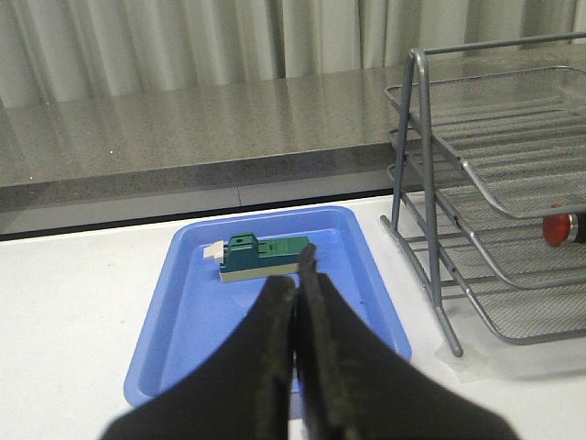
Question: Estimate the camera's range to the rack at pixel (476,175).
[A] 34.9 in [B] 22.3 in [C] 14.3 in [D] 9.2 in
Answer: [C] 14.3 in

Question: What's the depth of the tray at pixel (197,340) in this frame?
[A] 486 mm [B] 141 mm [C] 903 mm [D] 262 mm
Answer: [A] 486 mm

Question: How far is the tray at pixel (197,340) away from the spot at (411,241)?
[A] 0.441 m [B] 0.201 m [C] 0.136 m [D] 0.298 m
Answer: [D] 0.298 m

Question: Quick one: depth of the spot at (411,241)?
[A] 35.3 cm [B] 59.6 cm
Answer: [B] 59.6 cm

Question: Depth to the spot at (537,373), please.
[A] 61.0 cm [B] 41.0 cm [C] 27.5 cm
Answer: [B] 41.0 cm

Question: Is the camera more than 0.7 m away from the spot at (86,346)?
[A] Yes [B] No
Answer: [B] No

